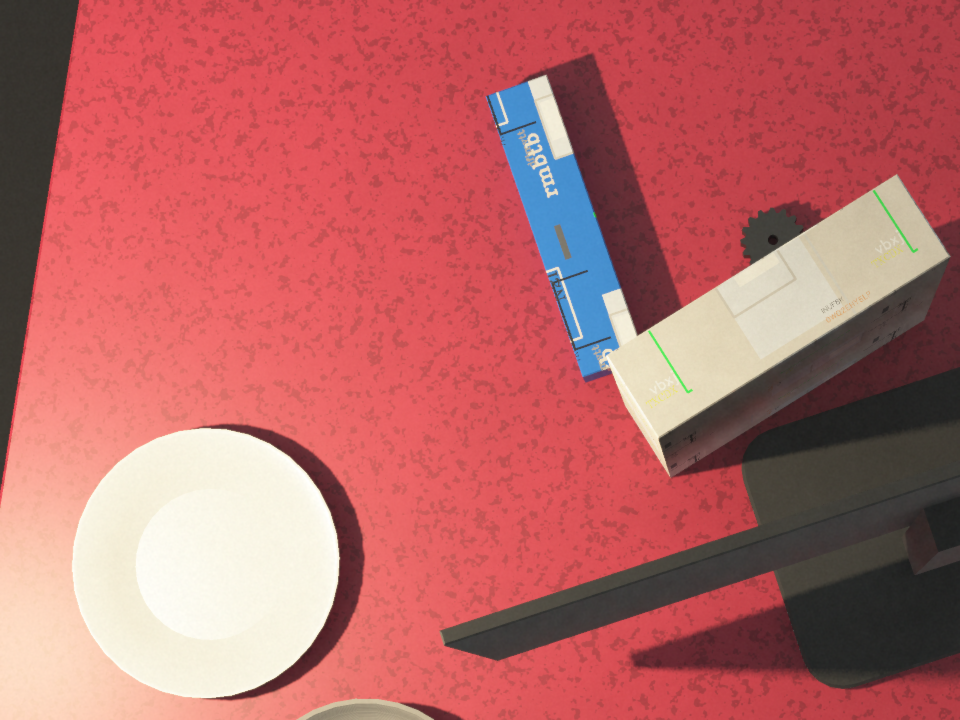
> Check whether the plate near (205, 563) measures more than 10cm from side to side. (Y/N)
Y.
> what is distance of the box near (563, 223) to the camera
Reply in plain English.
The distance between the lens and the box near (563, 223) is 209cm.
> what is distance of the plate near (205, 563) to the camera
Reply in plain English.
The plate near (205, 563) lies at roughly 212cm from the camera.
